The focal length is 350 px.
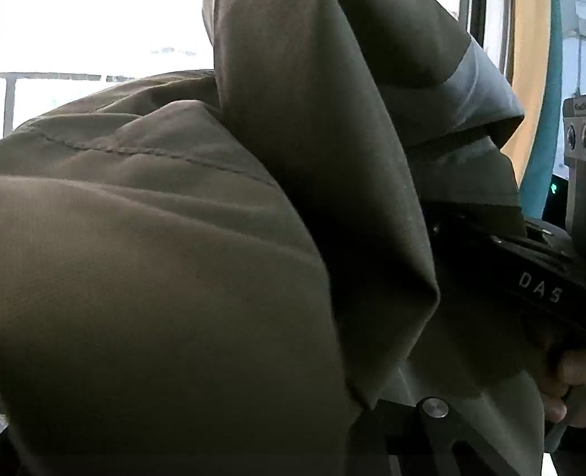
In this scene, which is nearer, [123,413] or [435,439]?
[123,413]

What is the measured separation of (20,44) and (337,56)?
67.77 inches

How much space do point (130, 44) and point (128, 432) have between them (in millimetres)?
1832

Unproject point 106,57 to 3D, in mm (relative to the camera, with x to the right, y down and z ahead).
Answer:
(-870, -878, 1326)

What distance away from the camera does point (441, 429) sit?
0.070 m

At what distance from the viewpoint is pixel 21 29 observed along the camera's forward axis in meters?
0.972

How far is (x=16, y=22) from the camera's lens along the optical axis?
3.078 ft

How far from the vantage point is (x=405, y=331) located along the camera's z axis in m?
0.076

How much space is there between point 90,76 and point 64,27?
0.291 metres

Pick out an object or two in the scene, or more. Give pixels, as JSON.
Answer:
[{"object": "olive jacket", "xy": [157, 284]}]

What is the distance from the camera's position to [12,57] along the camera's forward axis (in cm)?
99.5

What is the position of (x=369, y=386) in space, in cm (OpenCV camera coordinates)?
(1.9, 3.4, 7.4)

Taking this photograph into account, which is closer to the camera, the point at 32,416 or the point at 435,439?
the point at 32,416

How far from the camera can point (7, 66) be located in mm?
997

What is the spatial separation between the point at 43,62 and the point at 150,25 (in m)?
0.584

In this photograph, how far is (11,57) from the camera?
99.4 centimetres

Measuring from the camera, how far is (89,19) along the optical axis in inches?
46.74
